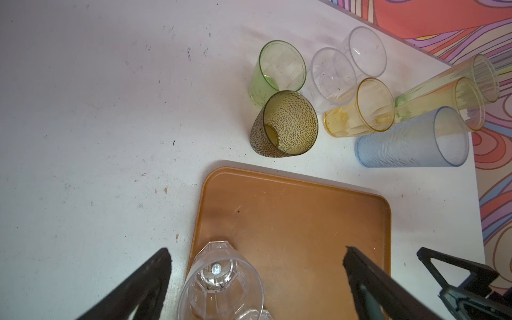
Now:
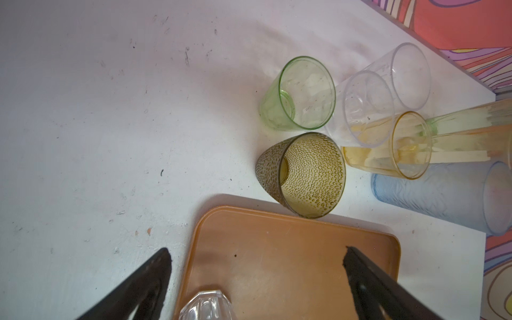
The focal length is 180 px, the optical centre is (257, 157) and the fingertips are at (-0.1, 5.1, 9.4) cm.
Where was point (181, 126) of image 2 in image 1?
[187, 106]
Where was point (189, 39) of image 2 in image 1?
[190, 41]
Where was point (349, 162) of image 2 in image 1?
[330, 130]
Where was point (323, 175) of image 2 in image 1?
[303, 131]
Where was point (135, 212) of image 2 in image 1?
[154, 174]
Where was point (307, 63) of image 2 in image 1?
[280, 47]
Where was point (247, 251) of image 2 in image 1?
[248, 208]
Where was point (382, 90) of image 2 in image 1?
[344, 62]
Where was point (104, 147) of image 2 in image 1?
[129, 124]
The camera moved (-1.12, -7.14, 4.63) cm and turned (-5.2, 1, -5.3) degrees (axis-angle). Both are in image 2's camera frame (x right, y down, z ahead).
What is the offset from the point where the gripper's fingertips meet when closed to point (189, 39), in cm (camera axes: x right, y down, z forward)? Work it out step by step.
Match in image 1: (190, 41)
Lens distortion: small, but non-square pixels can throw off triangulation
Depth by eye ≈ 22.3 cm
Right of the camera ≈ -8.5 cm
Down from the camera ≈ -13.7 cm
From the fingertips = (right, down, depth) - fingertips = (-8.5, -13.7, 22.3) - (-0.1, 5.1, 9.4) = (-8.4, -18.8, 12.9) cm
If I closed now, would that point be between the fingertips? no
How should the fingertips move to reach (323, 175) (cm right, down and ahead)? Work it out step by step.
Match in image 1: (303, 131)
Lens distortion: small
Corrected for the turn = (303, 131) rotated by (5.2, -1, 5.3) degrees = (303, 119)
Shift in y = 119 - 175 = -56 px
Pixels from centre = 119 - 157 = -38 px
Depth = (focal length × move down - pixels from centre × move ahead) / shift = (180 × (-7.14) - (-38) × 4.63) / (-56) = (-1285.2 - (-175.94)) / (-56) = -1109.26 / (-56) = 19.8 cm
Right of the camera = (x - centre x) × depth / focal length = (323 - 257) × 19.8 / 180 = 7.3 cm
Down from the camera = (y - centre y) × depth / focal length = (175 - 157) × 19.8 / 180 = 2.0 cm
From the fingertips = (right, down, depth) - fingertips = (7.3, 2.0, 19.8) - (-0.1, 5.1, 9.4) = (7.4, -3.1, 10.4) cm
If I closed now, would that point be between the fingertips? no
